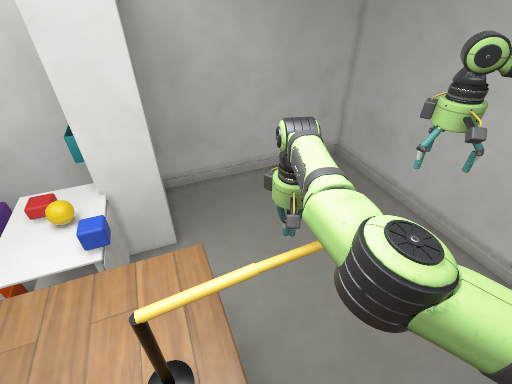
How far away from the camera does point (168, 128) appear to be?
8.119 feet

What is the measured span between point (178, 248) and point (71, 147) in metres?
0.99

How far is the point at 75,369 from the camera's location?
749 millimetres

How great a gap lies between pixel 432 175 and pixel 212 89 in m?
1.99

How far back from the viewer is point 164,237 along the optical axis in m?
2.09

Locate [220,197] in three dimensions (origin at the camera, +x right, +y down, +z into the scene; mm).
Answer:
(-340, 53, 2635)

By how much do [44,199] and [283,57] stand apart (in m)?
2.14

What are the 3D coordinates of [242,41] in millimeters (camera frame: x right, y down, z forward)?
(-113, -1259, 2300)

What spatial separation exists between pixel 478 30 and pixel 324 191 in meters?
2.18

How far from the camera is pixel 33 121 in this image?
206.7 cm

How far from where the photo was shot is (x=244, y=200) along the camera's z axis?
8.517 feet

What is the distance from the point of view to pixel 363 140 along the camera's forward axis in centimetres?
290.6

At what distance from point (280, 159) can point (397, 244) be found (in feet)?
0.96

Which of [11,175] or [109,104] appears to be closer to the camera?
[109,104]

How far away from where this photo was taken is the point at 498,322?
211mm

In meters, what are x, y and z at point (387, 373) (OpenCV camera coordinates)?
(0.683, 0.942, 1.428)

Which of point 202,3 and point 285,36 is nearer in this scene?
point 202,3

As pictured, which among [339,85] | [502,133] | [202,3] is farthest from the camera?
[339,85]

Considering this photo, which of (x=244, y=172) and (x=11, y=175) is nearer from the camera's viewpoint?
(x=11, y=175)

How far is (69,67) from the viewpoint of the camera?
4.273 ft

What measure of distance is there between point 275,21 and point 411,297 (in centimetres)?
258.1

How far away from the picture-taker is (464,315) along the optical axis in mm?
216

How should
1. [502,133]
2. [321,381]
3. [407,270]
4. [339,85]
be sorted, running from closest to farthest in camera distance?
[407,270] < [321,381] < [502,133] < [339,85]
